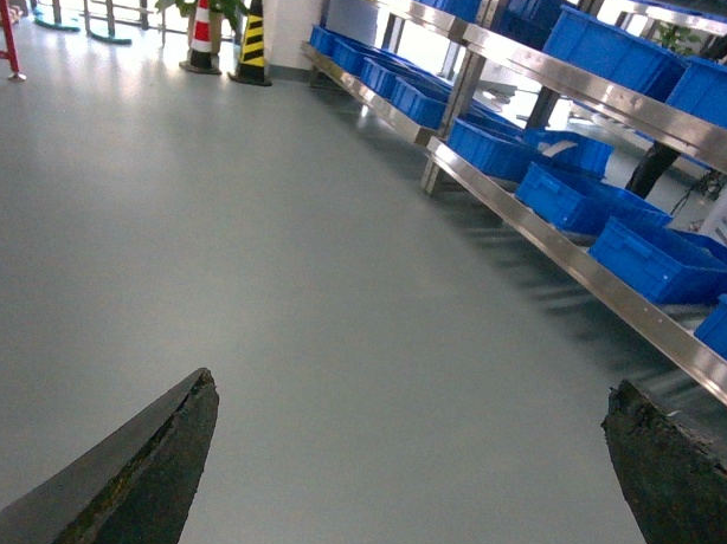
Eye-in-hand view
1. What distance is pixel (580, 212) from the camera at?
1960 millimetres
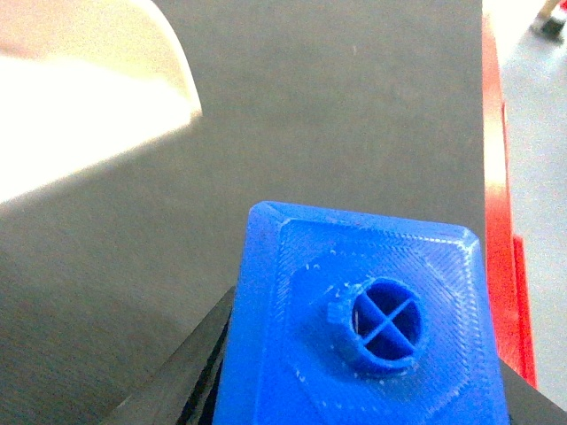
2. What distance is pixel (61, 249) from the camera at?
238 millimetres
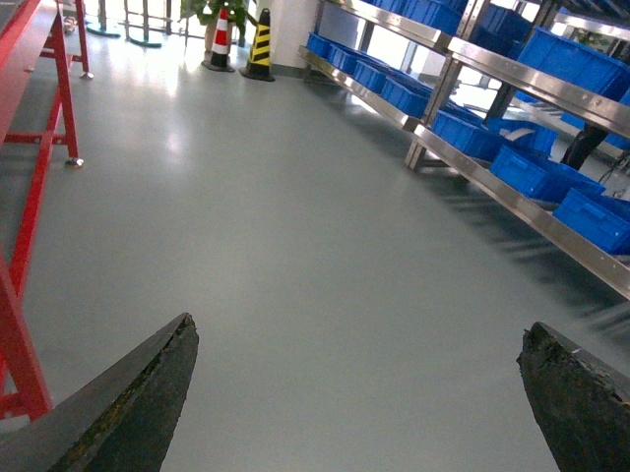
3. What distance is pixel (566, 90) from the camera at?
1768 millimetres
